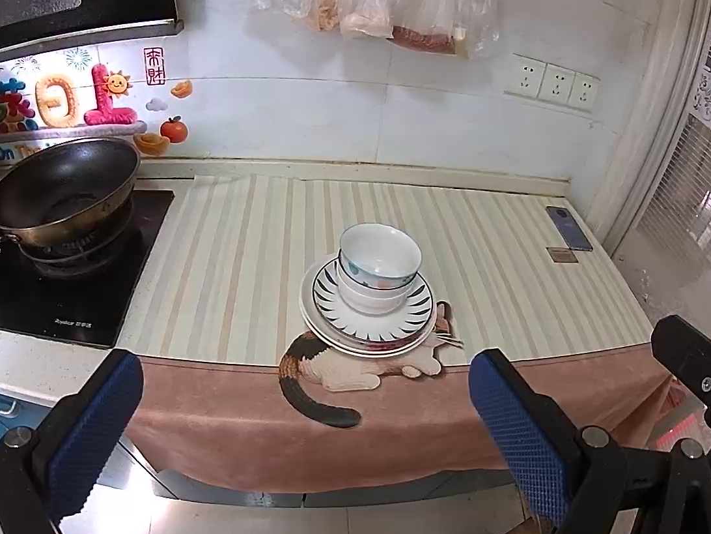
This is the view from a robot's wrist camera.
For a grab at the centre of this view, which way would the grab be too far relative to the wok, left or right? right
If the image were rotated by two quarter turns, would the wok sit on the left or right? right
